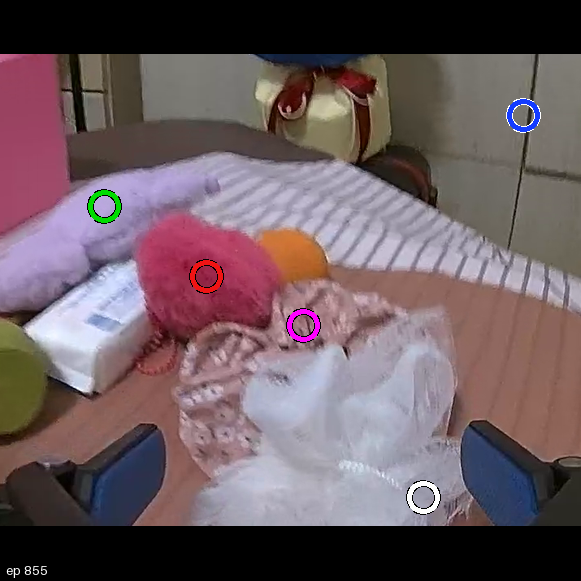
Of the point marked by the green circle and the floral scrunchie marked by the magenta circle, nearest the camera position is the floral scrunchie marked by the magenta circle.
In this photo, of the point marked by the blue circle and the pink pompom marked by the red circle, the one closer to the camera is the pink pompom marked by the red circle.
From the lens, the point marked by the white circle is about 5.4 inches away.
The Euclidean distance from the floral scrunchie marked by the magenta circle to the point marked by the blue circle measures 31.2 inches.
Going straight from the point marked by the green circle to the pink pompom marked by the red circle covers 3.2 inches.
